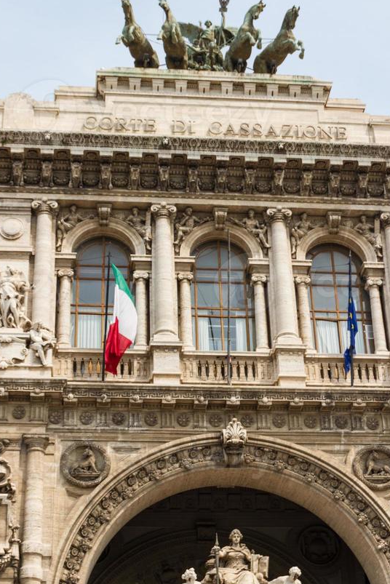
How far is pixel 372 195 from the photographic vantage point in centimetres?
2882

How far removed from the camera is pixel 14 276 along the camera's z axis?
26581 millimetres

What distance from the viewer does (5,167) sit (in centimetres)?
2793

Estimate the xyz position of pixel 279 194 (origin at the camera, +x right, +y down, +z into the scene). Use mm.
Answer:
(2030, -2336, 28562)

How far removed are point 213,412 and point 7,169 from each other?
7.69 m

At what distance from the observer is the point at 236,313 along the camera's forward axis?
27715 millimetres

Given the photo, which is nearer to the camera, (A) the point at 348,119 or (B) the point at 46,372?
(B) the point at 46,372

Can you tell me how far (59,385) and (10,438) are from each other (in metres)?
1.48

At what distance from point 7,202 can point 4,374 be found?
4.68 meters

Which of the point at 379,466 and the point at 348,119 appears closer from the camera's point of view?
the point at 379,466

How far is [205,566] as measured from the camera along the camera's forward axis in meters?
26.1

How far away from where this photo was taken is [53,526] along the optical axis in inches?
942

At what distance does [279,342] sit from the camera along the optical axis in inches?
1040

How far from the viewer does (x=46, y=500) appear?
24130 millimetres

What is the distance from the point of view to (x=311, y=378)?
26324mm

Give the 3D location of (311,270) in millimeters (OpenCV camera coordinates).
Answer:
(2765, -520, 28410)

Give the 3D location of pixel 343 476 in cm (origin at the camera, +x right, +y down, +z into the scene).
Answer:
(312, 387, 2509)

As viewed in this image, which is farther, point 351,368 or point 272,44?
point 272,44

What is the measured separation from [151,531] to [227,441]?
15.0 feet

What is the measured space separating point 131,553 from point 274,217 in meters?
8.61

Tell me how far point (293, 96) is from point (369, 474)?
1029 centimetres
